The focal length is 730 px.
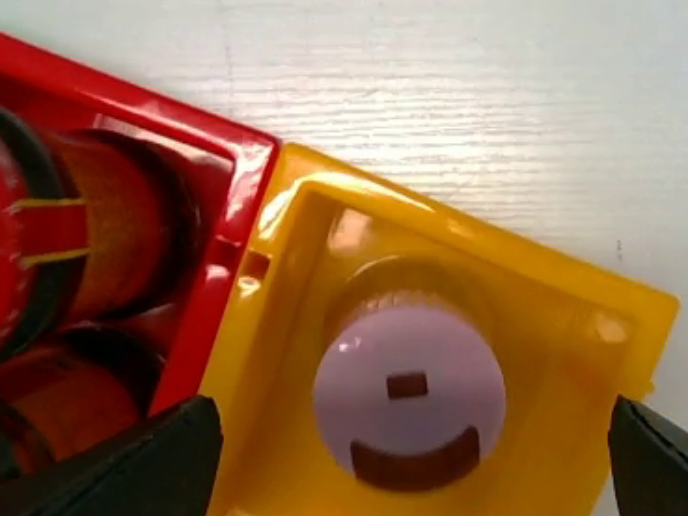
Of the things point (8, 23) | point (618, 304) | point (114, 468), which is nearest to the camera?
point (114, 468)

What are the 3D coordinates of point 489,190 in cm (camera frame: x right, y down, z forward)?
(5.5, -2.5, 27.4)

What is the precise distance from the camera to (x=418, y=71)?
27.6 cm

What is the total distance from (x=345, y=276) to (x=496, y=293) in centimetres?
5.7

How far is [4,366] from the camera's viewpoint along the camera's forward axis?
0.21 metres

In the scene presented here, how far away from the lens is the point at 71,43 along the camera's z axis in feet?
0.96

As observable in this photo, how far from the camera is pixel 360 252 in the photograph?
0.28m

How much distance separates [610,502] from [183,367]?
0.18m

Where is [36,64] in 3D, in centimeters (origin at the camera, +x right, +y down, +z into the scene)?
(-8.0, -5.1, 21.1)

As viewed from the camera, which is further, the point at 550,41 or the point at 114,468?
the point at 550,41

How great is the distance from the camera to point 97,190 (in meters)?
0.20

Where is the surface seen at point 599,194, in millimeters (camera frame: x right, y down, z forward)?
(96, -24, 269)

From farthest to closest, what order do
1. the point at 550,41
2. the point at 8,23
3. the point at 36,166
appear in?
the point at 8,23 → the point at 550,41 → the point at 36,166

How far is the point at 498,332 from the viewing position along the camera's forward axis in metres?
0.27

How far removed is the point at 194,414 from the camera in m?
0.14

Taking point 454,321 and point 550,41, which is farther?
point 550,41

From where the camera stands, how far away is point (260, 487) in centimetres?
28.6

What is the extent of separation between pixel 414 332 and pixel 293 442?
13.1 centimetres

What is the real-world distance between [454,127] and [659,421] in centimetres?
17.4

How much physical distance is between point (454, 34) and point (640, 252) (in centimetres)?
10.7

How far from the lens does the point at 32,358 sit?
0.23 meters

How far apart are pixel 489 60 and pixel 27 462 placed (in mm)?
200

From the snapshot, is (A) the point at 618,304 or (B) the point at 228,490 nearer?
(A) the point at 618,304
